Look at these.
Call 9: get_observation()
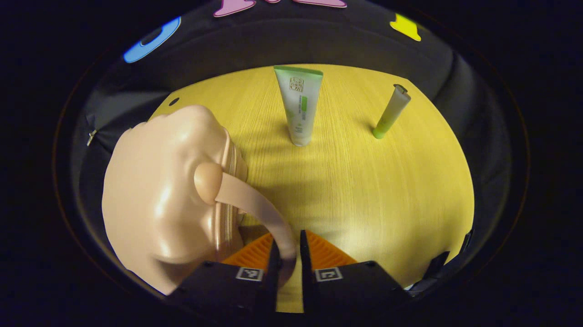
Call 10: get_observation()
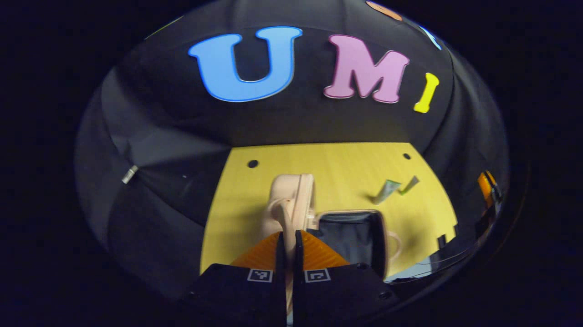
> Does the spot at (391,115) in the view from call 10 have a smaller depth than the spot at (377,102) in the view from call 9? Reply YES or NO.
NO
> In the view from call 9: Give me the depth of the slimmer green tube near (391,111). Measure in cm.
18.0 cm
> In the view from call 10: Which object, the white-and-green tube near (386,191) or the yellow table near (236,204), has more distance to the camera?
the yellow table
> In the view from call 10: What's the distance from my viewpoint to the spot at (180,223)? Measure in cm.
44.6 cm
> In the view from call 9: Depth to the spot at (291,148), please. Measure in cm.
24.9 cm
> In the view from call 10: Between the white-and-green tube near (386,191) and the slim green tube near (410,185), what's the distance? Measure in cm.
16.1 cm
